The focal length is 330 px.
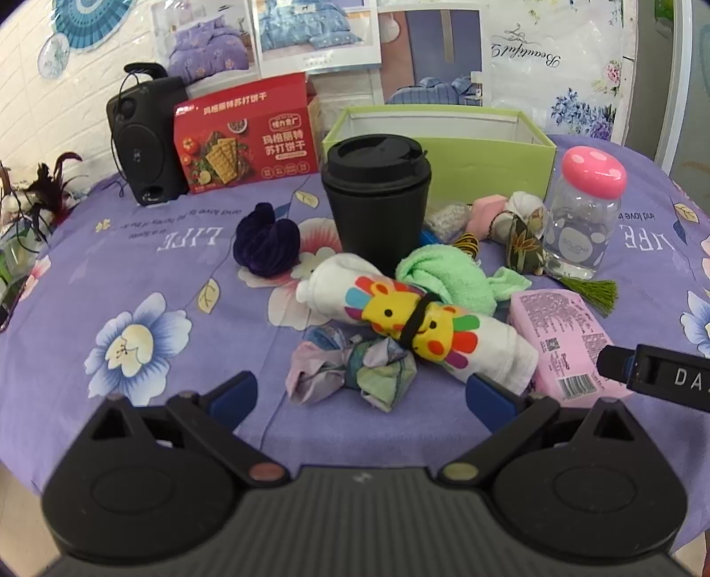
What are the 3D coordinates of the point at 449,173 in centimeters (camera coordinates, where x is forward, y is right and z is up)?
(36.5, 10.0, 14.4)

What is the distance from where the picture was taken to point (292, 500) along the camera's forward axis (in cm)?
5.0

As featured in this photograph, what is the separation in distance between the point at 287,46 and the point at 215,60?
0.143 metres

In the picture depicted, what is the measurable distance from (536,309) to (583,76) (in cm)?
53.6

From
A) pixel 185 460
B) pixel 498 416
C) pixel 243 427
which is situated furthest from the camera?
pixel 243 427

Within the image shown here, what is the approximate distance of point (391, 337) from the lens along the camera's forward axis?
0.697 feet

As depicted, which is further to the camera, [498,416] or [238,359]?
[238,359]

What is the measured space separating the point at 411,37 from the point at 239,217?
396 millimetres

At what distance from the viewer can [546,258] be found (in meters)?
0.278

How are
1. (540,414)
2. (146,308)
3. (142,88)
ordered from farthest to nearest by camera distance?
1. (142,88)
2. (146,308)
3. (540,414)

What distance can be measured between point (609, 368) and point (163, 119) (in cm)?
62.2

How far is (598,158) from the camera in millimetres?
217

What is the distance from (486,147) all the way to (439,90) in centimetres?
23.8

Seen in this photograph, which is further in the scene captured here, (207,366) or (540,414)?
(207,366)

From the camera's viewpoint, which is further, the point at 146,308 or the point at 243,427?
the point at 146,308

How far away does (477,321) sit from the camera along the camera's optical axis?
194 millimetres

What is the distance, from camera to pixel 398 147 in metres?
0.235

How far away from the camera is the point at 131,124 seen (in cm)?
38.9

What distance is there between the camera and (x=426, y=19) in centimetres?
37.8

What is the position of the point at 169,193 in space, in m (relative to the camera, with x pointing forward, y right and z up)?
(0.484, -0.343, 0.178)

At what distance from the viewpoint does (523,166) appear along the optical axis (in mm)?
339

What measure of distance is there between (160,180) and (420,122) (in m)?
0.445

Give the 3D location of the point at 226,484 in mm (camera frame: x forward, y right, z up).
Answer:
(52, -27, -37)
